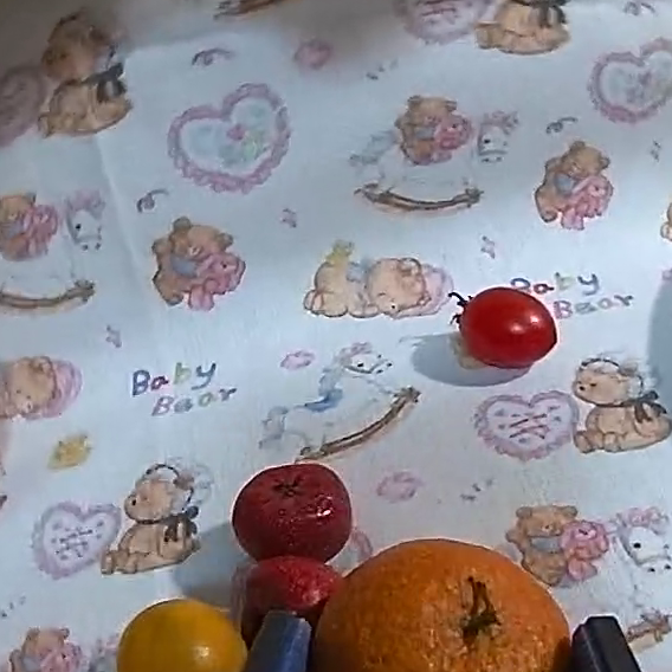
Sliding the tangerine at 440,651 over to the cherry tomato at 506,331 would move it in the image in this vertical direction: up.
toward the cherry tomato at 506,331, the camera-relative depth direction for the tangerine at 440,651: farther
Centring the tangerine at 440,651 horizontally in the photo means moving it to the left.
